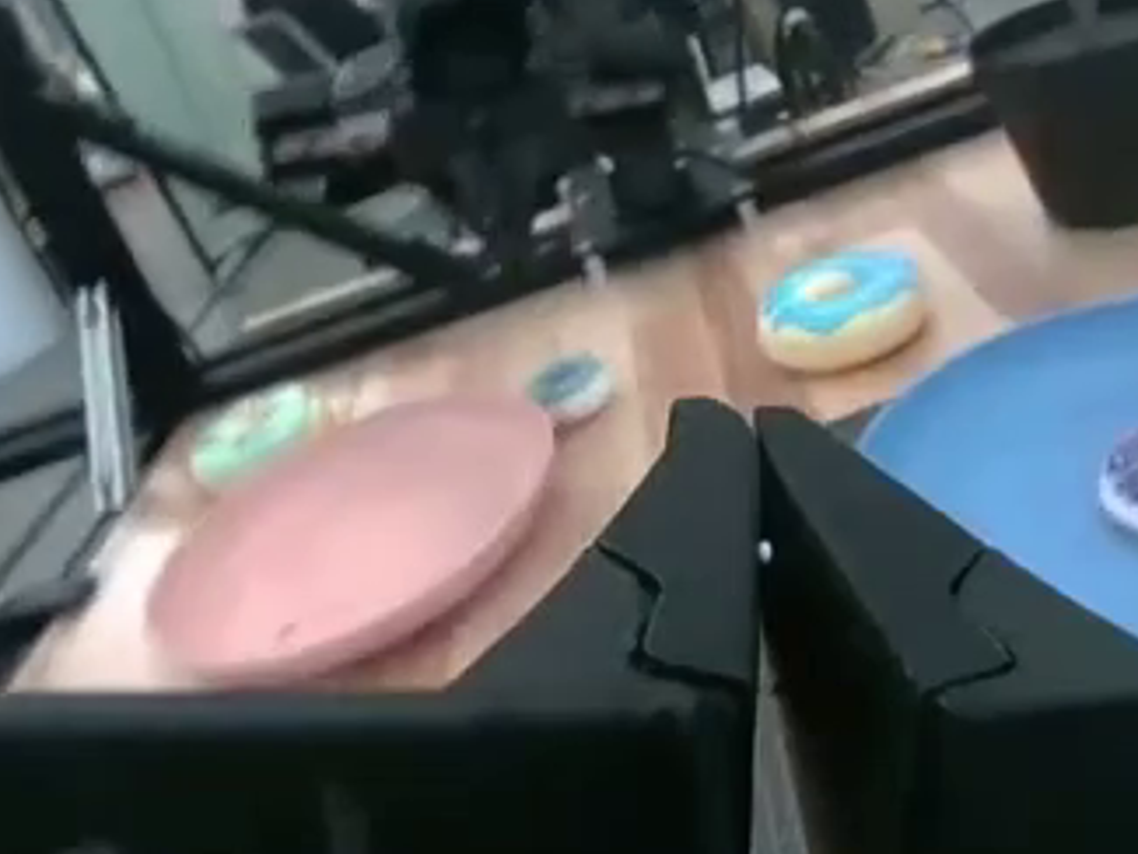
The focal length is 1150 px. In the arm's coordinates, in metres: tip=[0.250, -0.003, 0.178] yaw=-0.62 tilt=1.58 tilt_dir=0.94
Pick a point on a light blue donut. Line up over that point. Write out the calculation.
Light blue donut: at (873, 278)
Spot straight below the gripper: below the image
Error right in the image ≈ 0.052 m
Error up in the image ≈ 0.416 m
Image right, in the arm's axes = (cos(yaw), sin(yaw)) = (cos(-0.62), sin(-0.62)) = (0.814, -0.581)
Image up, in the arm's axes = (-sin(yaw), cos(yaw)) = (0.581, 0.814)
Move = error right × image right + error up × image up = 0.052 × (0.814, -0.581) + 0.416 × (0.581, 0.814) = (0.284, 0.308) m
Goal = tip + move = (0.250, -0.003) + (0.284, 0.308) = (0.534, 0.305) m
Length of the move = √(0.284² + 0.308²) = 0.419 m
Lined up already (within 0.02 m)? 0.419 ≥ 0.02, so no
